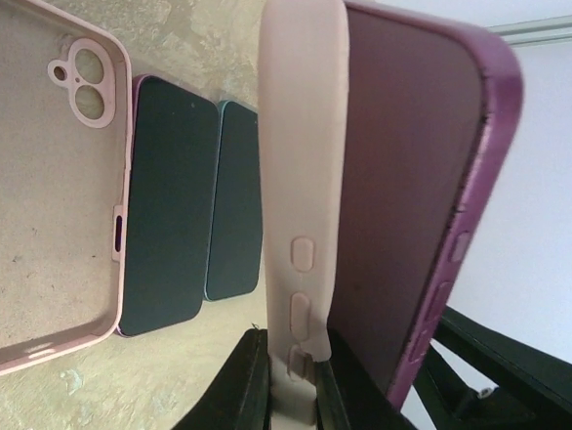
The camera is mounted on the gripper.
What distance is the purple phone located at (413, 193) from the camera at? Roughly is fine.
7 cm.
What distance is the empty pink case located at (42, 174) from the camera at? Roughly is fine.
17 cm.
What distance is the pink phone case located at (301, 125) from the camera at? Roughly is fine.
6 cm.
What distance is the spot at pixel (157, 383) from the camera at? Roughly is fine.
24 cm.
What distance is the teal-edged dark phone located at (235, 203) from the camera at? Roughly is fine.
29 cm.
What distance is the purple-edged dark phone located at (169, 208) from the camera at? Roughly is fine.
23 cm.
